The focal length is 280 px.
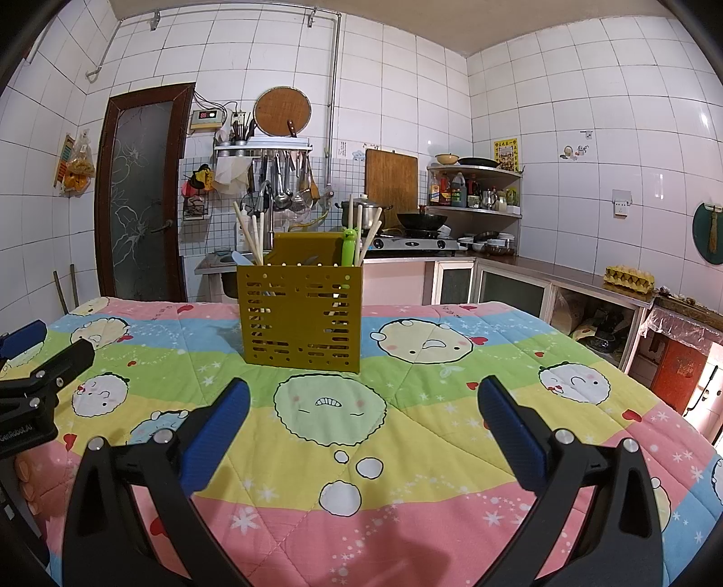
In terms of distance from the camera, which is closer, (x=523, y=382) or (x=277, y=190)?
(x=523, y=382)

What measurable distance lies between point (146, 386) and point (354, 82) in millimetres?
2108

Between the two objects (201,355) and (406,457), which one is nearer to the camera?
(406,457)

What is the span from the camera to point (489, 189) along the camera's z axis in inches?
70.35

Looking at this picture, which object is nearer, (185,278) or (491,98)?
(185,278)

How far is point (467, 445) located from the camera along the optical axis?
20.1 cm

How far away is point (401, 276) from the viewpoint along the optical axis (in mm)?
1480

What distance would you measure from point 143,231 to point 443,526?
1.885 m

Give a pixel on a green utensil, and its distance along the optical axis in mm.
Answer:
(348, 246), 354 mm

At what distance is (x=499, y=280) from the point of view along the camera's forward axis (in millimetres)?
1477

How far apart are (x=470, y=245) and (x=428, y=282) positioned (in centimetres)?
75.7

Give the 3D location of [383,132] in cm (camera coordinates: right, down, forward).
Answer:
(15.3, -118.2, 176.1)

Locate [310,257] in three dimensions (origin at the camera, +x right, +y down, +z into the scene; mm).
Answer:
(-71, -55, 378)

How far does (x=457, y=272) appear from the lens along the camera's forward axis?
5.220ft

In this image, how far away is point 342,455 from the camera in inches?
7.84

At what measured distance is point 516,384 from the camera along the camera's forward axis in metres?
0.274

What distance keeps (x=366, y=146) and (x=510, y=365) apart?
181.9 cm

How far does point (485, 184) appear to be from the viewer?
191.4 cm
